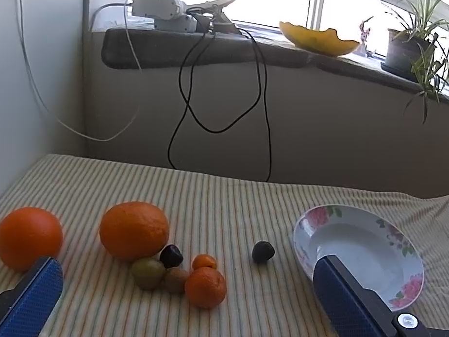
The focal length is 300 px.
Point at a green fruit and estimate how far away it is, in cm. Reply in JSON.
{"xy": [147, 272], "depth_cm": 27.2}
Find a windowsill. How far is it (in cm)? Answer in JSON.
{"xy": [158, 49], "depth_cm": 56.0}
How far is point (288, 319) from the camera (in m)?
0.251
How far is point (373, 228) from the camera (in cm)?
34.4
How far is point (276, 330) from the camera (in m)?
0.241
